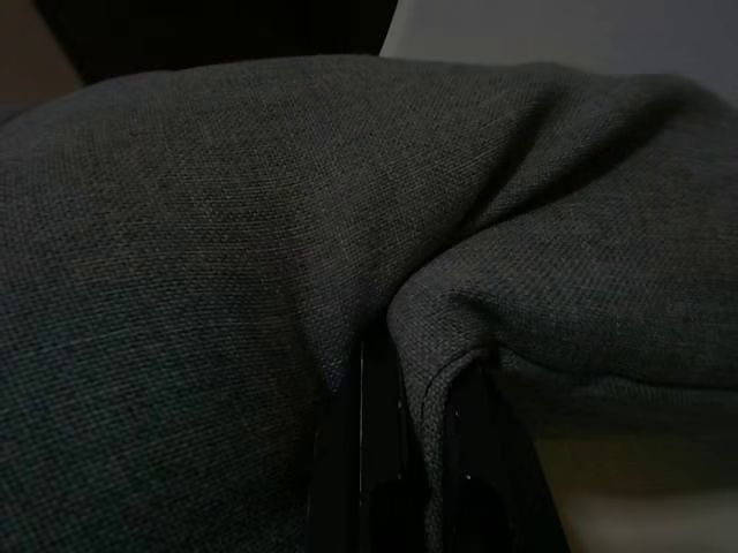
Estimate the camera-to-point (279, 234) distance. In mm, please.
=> 87 mm
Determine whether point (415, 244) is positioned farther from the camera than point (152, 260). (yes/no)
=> Yes
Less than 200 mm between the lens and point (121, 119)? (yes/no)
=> Yes
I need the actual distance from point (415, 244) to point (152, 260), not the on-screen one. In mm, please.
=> 48 mm
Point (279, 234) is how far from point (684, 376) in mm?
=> 81 mm
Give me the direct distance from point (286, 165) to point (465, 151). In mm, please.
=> 37 mm
